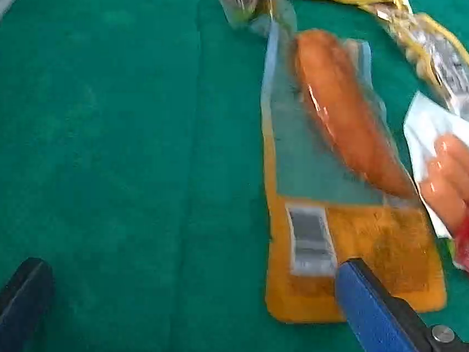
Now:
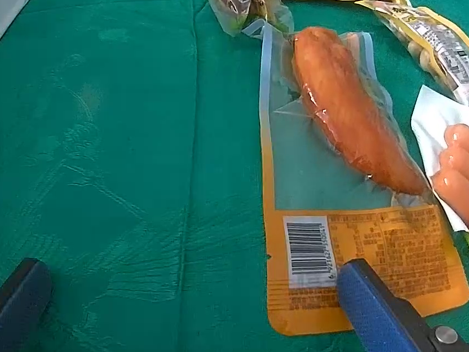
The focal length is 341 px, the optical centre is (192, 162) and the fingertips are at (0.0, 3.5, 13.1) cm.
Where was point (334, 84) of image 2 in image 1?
[334, 85]
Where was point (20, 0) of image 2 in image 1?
out of view
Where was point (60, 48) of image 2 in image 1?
[64, 27]
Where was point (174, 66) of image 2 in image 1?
[178, 53]
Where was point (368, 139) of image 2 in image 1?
[363, 141]
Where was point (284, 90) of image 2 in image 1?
[286, 85]
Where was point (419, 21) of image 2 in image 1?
[418, 30]
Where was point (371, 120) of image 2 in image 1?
[367, 123]
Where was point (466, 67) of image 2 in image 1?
[461, 78]
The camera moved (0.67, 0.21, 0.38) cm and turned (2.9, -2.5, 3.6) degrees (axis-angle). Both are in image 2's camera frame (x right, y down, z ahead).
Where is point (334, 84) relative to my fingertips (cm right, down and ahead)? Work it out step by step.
Same point in image 1: (334, 85)
Lens distortion: noticeable, but triangulation still works here
Without the rotation = (334, 85) rotated by (-2.9, 2.5, -3.6) degrees = (345, 92)
Shift in x = 345 − 334 = 11 px
Pixels from centre = 345 − 192 = 153 px
Depth = (focal length × move right − pixels from centre × move ahead) ÷ shift = (341 × 0.67 − 153 × 0.38) ÷ 11 = (228.47 − 58.14) ÷ 11 = 170.33 ÷ 11 = 15.5 cm
Right of the camera ≈ 7.1 cm
Down from the camera ≈ -3.9 cm
Offset = (right, down, depth) − fingertips = (7.1, -3.9, 15.5) − (0.0, 3.5, 13.1) = (7.1, -7.4, 2.4) cm
Between the fingers? no
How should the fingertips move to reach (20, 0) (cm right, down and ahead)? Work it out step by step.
Same point in image 1: out of view, so can't triangulate
Depth by eye ≈ 23.6 cm
Right of the camera ≈ -14.5 cm
Down from the camera ≈ -13.7 cm
Offset = (right, down, depth) − fingertips = (-14.5, -13.7, 23.6) − (0.0, 3.5, 13.1) = (-14.5, -17.2, 10.5) cm
Between the fingers? no
